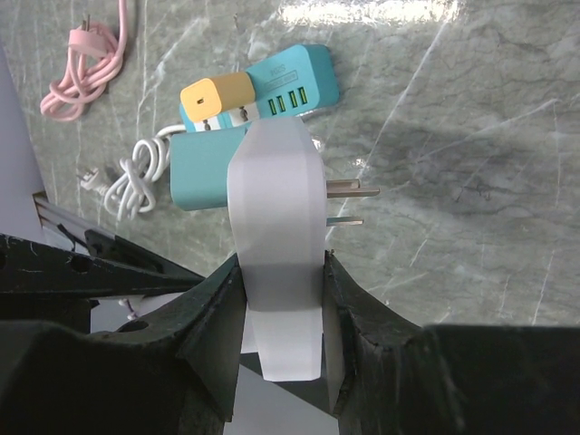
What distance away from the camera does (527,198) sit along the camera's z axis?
24.2cm

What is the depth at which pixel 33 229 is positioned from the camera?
0.74m

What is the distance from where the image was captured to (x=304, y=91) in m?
0.27

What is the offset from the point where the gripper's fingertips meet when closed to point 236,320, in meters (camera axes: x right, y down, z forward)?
(-0.015, 0.016, -0.032)

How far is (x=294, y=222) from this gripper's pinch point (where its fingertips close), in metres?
0.03

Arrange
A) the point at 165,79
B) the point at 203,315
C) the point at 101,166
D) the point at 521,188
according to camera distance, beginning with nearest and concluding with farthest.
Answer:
the point at 203,315 → the point at 521,188 → the point at 165,79 → the point at 101,166

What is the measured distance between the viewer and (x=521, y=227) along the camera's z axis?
0.25 meters

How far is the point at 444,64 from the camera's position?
0.793 feet

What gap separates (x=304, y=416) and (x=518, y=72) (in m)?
0.45

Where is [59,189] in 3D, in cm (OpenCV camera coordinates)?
(-43.5, -4.8, 64.7)

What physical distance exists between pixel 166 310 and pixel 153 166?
36.0cm

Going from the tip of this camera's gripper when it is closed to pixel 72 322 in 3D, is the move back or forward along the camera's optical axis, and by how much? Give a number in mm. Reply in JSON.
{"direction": "forward", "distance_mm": 33}

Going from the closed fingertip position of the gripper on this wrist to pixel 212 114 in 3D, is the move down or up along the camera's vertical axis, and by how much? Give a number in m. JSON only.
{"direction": "up", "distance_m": 0.096}

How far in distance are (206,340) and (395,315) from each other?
0.04 metres

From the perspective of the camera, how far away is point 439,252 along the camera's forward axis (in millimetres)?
290

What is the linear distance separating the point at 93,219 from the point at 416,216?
0.55 m

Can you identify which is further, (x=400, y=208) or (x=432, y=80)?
(x=400, y=208)

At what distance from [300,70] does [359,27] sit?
0.05m

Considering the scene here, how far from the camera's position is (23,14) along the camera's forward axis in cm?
50.7

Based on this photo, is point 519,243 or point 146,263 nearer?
point 519,243

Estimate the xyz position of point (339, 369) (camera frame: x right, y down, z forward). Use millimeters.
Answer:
(10, 35, 82)

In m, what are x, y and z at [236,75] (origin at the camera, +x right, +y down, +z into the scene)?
(-0.048, -0.111, 0.282)

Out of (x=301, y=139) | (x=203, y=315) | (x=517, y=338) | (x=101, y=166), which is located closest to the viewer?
(x=517, y=338)

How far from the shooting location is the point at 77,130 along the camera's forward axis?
21.16 inches

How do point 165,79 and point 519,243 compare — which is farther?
point 165,79

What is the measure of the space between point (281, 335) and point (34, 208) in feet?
2.58

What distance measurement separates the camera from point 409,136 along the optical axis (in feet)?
0.89
